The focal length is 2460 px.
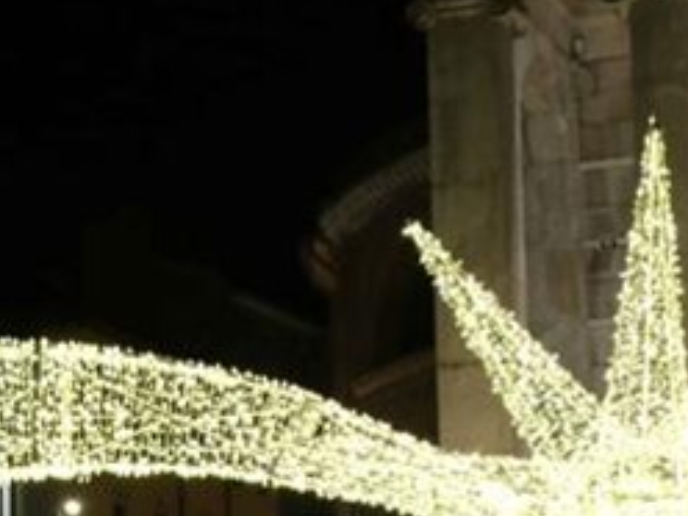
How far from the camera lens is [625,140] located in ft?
110

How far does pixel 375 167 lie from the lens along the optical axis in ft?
163

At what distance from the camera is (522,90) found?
3245 cm

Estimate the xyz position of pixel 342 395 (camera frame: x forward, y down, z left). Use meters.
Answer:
(54.23, 3.02, 0.02)

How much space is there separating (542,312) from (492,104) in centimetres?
295

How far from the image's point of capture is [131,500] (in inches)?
2231

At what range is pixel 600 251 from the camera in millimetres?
33323

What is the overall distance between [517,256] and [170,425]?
1171cm

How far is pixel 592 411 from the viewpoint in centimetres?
1981

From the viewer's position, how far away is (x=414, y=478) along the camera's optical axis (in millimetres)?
20980

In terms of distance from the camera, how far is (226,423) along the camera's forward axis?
19.3 metres

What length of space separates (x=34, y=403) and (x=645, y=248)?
5.03 m

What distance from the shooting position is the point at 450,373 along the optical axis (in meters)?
29.8

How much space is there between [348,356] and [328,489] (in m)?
33.6

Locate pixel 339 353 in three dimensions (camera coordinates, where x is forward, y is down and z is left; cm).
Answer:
(5491, 213, 8)

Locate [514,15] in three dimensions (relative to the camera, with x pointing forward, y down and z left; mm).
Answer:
(30828, -3049, -2145)
